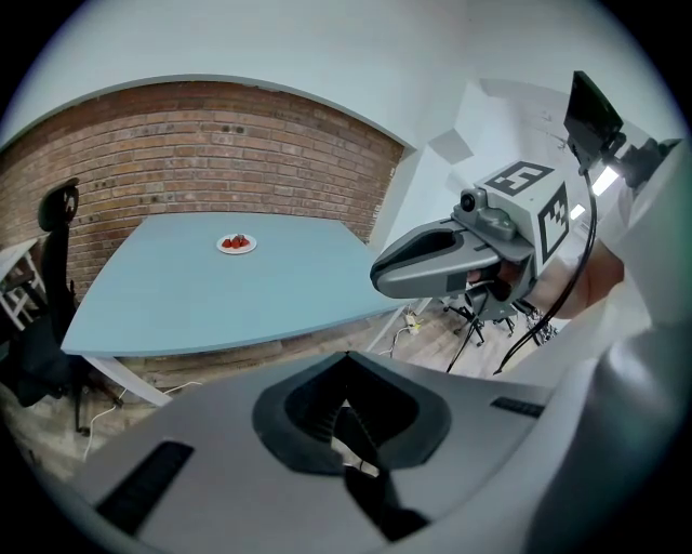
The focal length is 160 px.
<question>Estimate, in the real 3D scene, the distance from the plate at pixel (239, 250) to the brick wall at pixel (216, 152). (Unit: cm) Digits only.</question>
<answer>57.2</answer>
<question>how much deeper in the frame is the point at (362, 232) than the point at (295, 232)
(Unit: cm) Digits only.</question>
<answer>54.1</answer>
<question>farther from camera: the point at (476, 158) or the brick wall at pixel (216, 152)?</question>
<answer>point at (476, 158)</answer>
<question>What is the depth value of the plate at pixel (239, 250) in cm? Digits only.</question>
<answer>52.9</answer>
